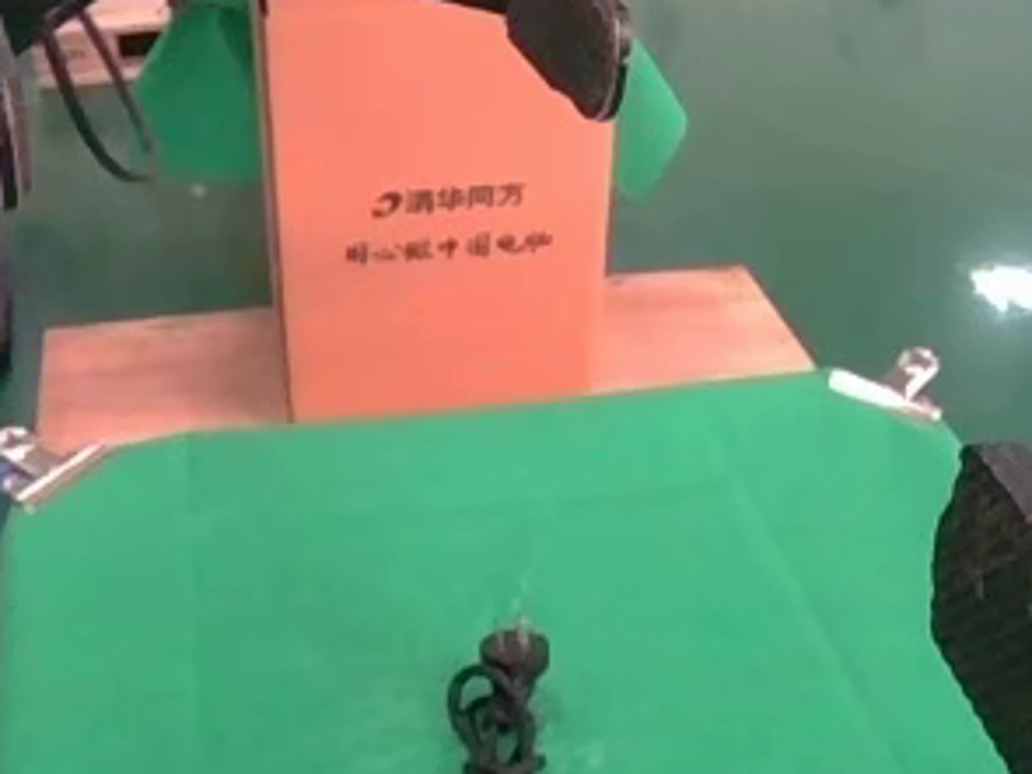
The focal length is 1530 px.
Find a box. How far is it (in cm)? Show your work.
Location: (442, 166)
Edge pixels: (271, 197), (610, 197)
Size in pixels = 610 − 271 = 339 px
Real size ≈ 35.3 cm
Depth = focal length × real size ÷ size in pixels = 1530 × 35.3 ÷ 339 = 159.3 cm
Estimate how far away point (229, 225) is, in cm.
237.3
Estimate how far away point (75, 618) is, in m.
0.845
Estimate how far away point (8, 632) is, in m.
0.835
